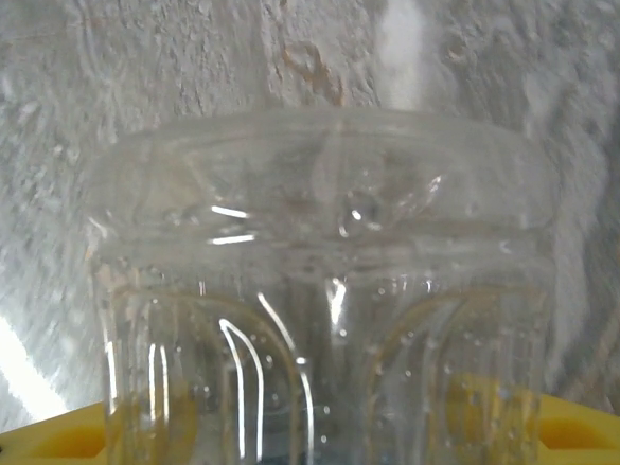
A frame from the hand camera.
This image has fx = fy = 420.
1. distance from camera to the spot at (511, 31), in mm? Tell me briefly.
Close to 108 millimetres.
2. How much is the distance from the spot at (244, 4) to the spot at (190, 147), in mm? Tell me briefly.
About 37 millimetres, straight-line.
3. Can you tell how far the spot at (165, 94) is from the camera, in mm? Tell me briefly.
The spot at (165, 94) sits about 100 millimetres away.
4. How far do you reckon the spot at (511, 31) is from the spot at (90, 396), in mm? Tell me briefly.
The distance is about 143 millimetres.
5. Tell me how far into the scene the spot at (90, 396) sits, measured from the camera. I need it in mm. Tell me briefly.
103 millimetres.
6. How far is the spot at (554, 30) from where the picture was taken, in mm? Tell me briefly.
The depth is 109 millimetres.
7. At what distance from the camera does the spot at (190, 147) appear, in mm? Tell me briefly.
Its depth is about 103 millimetres.
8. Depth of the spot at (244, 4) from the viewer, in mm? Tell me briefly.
100 millimetres from the camera.
